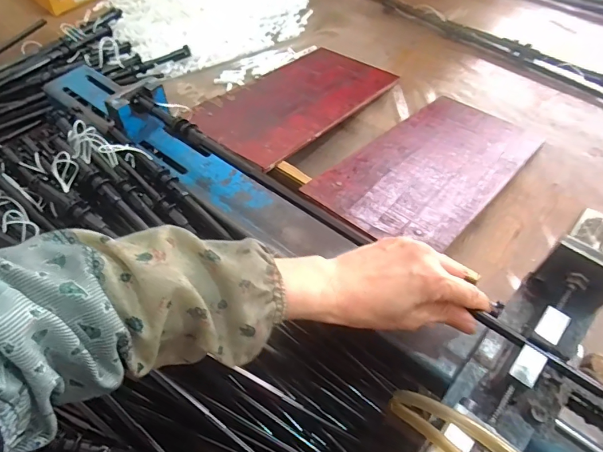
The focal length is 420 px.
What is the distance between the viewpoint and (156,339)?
242 mm

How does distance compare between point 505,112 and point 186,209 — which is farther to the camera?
point 505,112

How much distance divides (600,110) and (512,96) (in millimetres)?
130

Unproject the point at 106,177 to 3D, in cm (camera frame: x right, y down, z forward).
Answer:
(-22.0, -5.5, 45.8)

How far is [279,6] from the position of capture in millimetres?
905

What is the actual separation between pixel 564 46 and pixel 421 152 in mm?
403

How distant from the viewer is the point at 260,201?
48.0 centimetres

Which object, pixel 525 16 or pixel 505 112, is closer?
pixel 505 112

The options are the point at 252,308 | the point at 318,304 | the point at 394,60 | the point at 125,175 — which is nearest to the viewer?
the point at 252,308

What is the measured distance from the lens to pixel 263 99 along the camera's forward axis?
643 millimetres

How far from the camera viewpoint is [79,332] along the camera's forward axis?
21.6 cm

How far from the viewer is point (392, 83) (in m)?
0.74

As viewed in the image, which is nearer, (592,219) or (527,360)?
(527,360)

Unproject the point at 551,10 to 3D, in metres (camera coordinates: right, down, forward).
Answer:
(0.475, -0.414, 0.853)

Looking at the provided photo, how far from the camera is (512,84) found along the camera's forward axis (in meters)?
0.76

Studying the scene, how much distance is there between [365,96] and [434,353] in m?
0.45

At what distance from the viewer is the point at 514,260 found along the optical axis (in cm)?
53.0

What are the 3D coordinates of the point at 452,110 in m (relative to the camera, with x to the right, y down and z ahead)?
(0.239, -0.185, 0.701)

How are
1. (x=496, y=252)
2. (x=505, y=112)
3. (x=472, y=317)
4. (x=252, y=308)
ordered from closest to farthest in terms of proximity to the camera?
(x=252, y=308), (x=472, y=317), (x=496, y=252), (x=505, y=112)

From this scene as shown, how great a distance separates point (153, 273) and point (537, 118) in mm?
680

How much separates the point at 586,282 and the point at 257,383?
293 mm

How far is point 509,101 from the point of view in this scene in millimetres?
732

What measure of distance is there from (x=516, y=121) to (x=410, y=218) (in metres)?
0.34
